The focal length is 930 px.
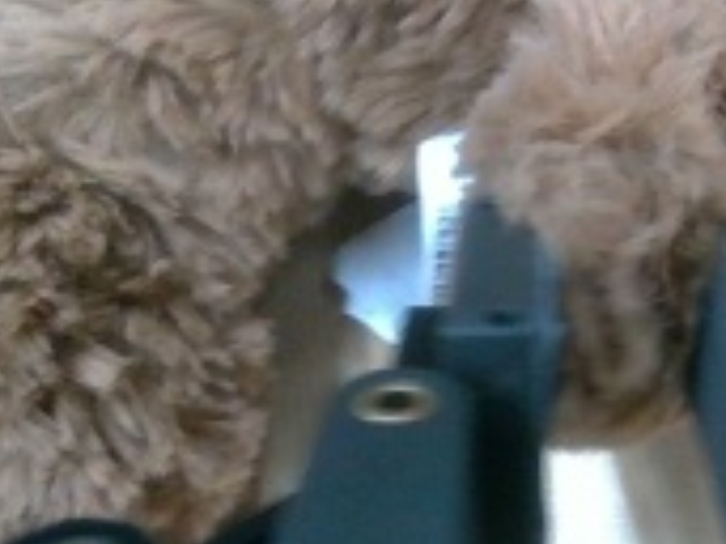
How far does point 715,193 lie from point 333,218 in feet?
0.40

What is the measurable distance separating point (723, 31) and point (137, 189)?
8.7 cm

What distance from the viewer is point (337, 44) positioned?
0.418 feet

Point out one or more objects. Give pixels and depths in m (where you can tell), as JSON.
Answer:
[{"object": "white tag", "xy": [439, 210]}, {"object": "fuzzy paw", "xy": [668, 138], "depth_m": 0.084}]

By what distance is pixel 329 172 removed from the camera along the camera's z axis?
14.4 centimetres

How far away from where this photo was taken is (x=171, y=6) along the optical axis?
0.14 metres

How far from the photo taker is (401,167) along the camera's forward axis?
0.14 meters

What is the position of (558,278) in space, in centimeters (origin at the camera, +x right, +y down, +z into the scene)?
(1.8, 0.1, 8.5)

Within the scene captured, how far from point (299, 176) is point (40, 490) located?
0.183 ft

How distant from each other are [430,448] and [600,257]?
29mm

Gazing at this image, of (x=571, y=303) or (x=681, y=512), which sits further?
(x=681, y=512)

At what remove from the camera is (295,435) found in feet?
0.58

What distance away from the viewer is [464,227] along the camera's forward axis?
0.09 meters

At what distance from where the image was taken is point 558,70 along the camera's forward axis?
0.09 metres

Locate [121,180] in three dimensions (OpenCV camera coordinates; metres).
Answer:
(-0.034, -0.013, 0.140)

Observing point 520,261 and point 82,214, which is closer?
point 520,261

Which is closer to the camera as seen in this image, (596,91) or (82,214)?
(596,91)

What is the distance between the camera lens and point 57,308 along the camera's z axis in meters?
0.14
